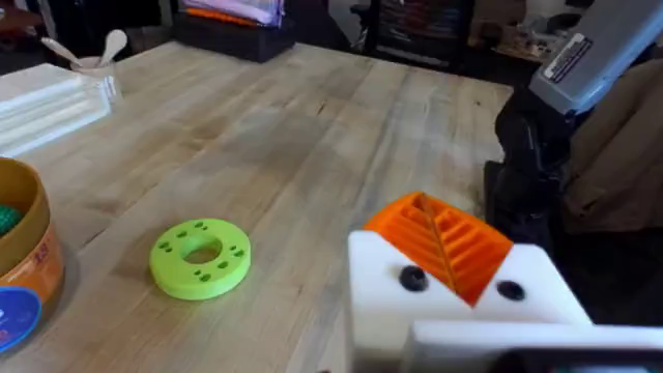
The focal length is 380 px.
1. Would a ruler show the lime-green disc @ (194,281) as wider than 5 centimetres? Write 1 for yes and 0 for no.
1
